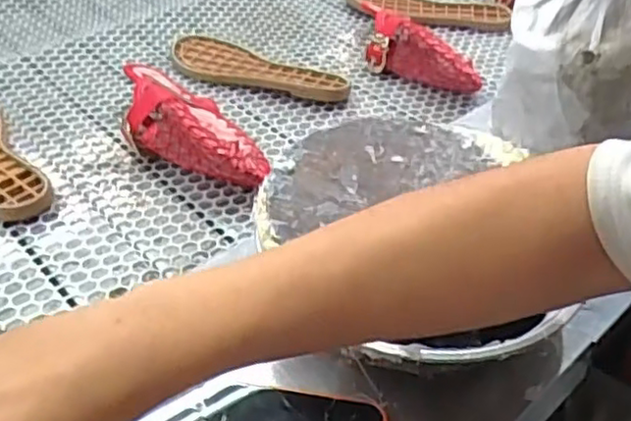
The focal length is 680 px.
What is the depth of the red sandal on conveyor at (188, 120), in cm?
64.1
